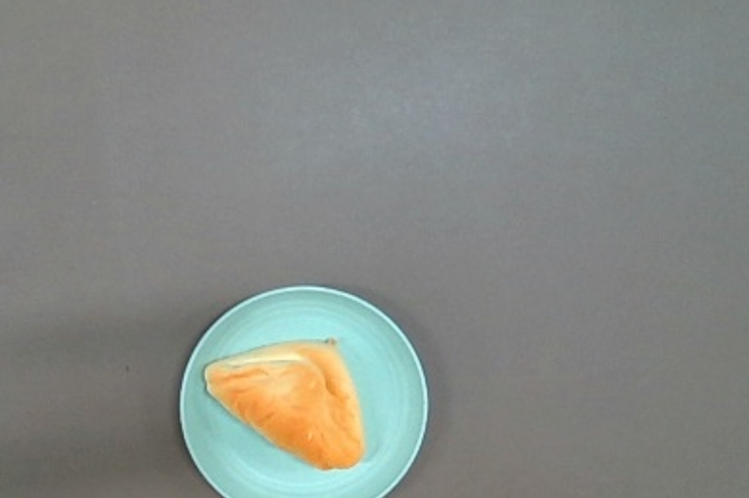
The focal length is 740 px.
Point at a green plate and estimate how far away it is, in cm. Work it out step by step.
Location: (261, 479)
Edge pixels: (181, 406), (426, 406)
Size in pixels = 426 - 181 = 245 px
Physical size ≈ 20.1 cm
Depth = focal length × physical size / size in pixels = 740 × 20.1 / 245 = 60.7 cm
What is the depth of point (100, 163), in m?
0.584
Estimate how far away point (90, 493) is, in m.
0.636
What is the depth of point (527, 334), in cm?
60.9
